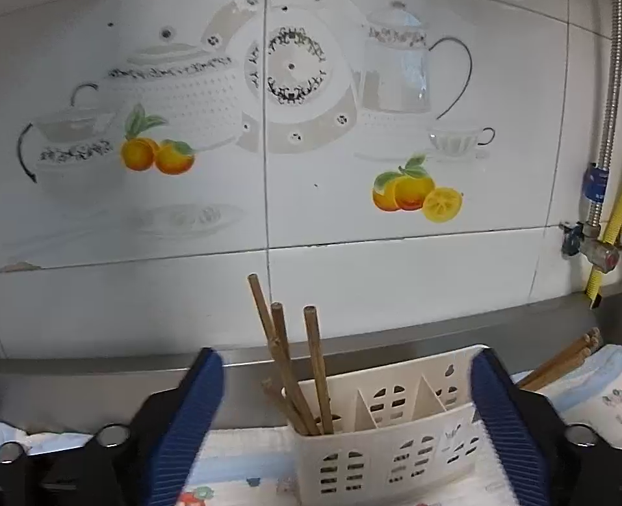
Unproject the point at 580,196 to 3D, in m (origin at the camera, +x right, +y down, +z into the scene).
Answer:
(0.341, -0.073, 0.423)

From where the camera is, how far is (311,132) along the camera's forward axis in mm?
337

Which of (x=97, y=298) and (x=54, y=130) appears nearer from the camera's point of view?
(x=54, y=130)

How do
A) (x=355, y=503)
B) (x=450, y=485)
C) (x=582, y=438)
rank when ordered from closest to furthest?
(x=582, y=438)
(x=355, y=503)
(x=450, y=485)

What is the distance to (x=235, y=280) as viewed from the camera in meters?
0.38

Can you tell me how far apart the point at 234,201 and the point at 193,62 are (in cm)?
12.7

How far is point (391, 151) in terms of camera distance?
0.36 metres

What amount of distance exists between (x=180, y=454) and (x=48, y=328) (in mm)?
371

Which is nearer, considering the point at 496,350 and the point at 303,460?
the point at 303,460

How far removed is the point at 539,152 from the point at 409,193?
0.17 m

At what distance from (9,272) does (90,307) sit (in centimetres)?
10.0

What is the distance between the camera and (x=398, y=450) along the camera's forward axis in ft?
0.96

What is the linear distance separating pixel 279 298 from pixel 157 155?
7.11 inches

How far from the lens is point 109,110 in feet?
0.96

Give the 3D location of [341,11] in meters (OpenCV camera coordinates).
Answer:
(0.022, -0.206, 0.297)

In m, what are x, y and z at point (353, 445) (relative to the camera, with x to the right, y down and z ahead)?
(0.030, 0.147, 0.280)

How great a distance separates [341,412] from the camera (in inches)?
13.35

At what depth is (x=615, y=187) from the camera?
0.43m

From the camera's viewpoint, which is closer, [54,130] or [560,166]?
[54,130]

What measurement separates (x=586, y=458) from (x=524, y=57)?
40.6 cm

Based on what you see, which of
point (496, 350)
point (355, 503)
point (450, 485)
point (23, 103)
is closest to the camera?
point (23, 103)

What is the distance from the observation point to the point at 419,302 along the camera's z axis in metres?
0.43

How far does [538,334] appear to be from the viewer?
469 mm
